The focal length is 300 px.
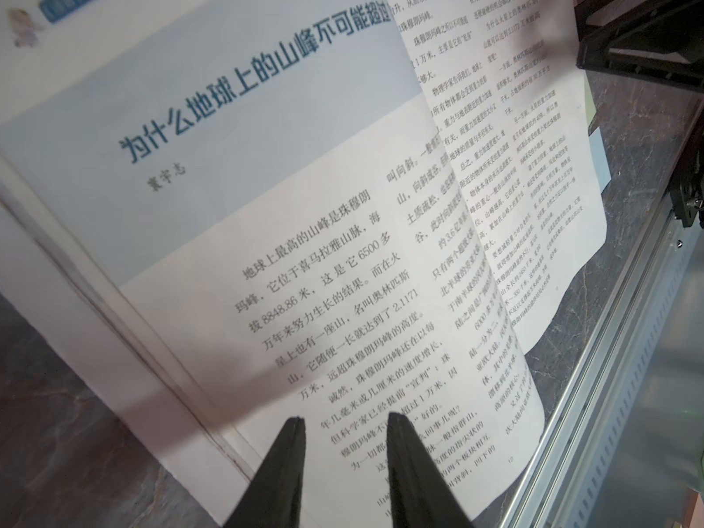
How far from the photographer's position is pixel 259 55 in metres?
0.093

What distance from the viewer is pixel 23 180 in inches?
3.42

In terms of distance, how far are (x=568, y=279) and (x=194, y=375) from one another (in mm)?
281

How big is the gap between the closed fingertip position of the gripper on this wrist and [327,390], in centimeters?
3.7

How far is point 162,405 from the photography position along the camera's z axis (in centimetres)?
11.5

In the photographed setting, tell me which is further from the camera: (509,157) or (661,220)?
(661,220)

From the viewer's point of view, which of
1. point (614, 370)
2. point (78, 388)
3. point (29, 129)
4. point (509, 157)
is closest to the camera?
point (29, 129)

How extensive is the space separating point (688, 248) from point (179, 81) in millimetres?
589

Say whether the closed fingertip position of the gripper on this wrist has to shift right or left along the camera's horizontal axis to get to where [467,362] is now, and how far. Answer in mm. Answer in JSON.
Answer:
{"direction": "right", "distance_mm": 61}

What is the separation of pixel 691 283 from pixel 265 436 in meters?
0.576

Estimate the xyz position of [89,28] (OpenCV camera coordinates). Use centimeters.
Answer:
(-7.5, -6.3, 8.2)

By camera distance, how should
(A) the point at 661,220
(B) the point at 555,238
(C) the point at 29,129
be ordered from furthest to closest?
(A) the point at 661,220 → (B) the point at 555,238 → (C) the point at 29,129

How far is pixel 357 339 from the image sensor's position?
0.129m

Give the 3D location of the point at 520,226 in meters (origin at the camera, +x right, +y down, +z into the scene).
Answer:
(0.118, -0.024, 0.209)

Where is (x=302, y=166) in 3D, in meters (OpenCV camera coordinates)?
(-0.018, -0.032, 0.104)

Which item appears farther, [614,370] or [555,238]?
[614,370]

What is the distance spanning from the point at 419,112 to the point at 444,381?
0.388 feet

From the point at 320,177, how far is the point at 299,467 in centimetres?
8.7

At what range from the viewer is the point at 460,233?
0.476ft

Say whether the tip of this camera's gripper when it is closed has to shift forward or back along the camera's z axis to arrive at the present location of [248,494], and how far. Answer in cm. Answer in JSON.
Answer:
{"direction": "back", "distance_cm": 3.2}

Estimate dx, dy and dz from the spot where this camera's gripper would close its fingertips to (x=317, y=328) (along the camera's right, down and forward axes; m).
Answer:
(-0.013, -0.025, 0.026)

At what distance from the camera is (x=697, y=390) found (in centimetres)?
44.8

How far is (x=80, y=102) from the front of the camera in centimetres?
8.4

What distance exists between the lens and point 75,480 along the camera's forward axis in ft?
0.339

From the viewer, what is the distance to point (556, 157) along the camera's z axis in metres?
0.229

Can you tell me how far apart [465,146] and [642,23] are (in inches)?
4.55
